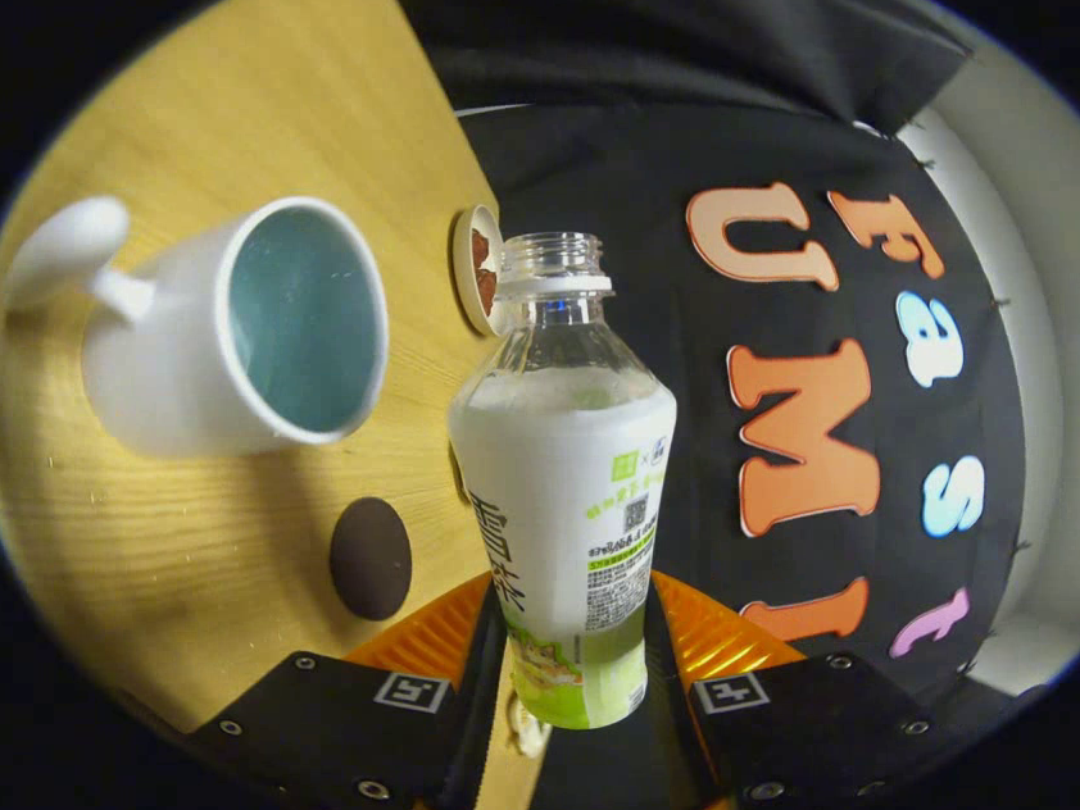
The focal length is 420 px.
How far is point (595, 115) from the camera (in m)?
0.673
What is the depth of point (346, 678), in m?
0.061
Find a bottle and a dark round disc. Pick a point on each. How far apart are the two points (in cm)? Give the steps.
Bottle: pixel (563, 409), depth ≈ 8.2 cm
Dark round disc: pixel (370, 554), depth ≈ 19.2 cm
Offset in the image plane ≈ 14.2 cm
Depth offset = 19.2 - 8.2 = 11.0 cm
Straight-line distance = √(offset in the image plane² + depth offset²) = √(14.2² + 11.0²) = 18.0 cm
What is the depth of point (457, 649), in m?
0.090
